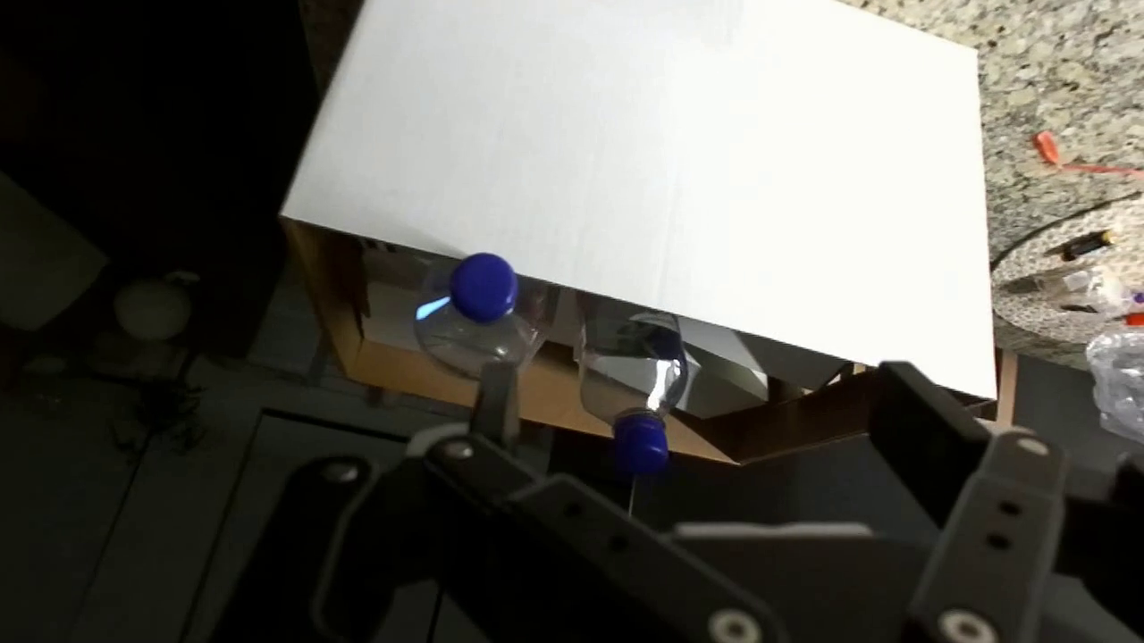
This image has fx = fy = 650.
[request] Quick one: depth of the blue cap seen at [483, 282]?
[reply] The distance from the camera to the blue cap seen at [483, 282] is 0.28 m.
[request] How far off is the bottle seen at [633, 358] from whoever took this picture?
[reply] Looking through the camera, the bottle seen at [633, 358] is about 0.40 m away.
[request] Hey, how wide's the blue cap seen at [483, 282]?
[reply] From the image, the width of the blue cap seen at [483, 282] is estimated at 0.03 m.
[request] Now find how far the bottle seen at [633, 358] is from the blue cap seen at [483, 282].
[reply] Measured point to point, the blue cap seen at [483, 282] and the bottle seen at [633, 358] are 0.14 m apart.
